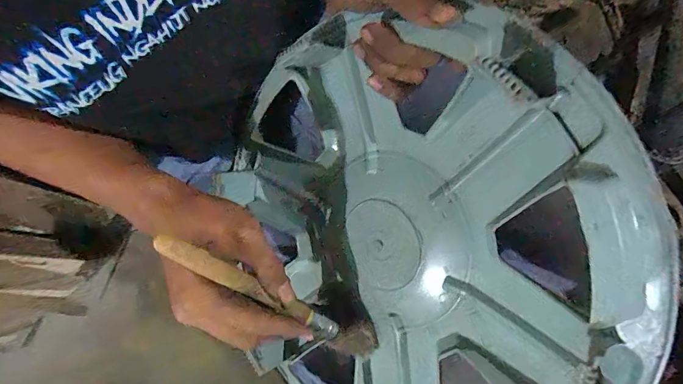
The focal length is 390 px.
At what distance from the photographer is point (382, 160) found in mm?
314

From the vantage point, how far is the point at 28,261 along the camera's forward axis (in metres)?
0.584

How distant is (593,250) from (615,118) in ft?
0.216

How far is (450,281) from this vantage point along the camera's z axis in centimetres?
28.6

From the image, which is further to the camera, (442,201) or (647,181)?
(442,201)

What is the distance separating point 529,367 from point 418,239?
109mm

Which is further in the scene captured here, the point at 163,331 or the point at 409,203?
the point at 163,331

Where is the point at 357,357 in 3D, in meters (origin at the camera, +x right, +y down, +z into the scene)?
(0.014, 0.144, 0.343)

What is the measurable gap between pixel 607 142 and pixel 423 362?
0.209 metres

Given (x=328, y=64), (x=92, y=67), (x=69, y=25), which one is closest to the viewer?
(x=69, y=25)

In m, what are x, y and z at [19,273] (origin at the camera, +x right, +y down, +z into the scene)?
(-0.483, 0.123, 0.593)

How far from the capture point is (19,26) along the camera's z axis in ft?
0.727

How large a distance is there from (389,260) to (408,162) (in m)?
0.079

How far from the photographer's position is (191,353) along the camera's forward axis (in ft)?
2.510

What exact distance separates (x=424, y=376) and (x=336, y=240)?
0.431ft

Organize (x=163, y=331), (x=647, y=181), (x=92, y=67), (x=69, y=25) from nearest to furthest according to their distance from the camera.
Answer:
(x=647, y=181) → (x=69, y=25) → (x=92, y=67) → (x=163, y=331)

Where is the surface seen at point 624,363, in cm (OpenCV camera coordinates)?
(15.1, 9.2, 21.1)

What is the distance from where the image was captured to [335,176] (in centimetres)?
34.8

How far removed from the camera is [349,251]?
1.115ft

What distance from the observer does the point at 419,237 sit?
294 mm

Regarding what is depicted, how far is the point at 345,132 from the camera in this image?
333 millimetres

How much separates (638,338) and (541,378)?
0.070 metres

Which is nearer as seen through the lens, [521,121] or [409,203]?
[521,121]
